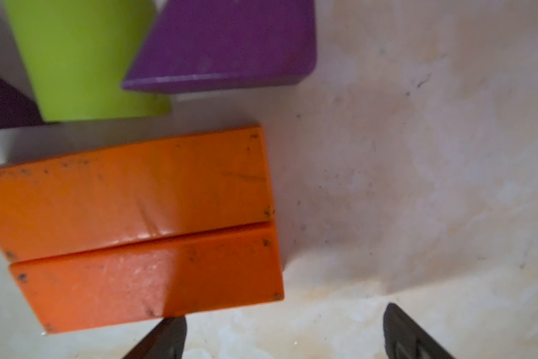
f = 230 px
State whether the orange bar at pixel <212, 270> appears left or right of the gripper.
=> left
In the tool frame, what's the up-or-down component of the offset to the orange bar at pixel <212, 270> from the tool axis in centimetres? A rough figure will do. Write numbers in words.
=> three centimetres up
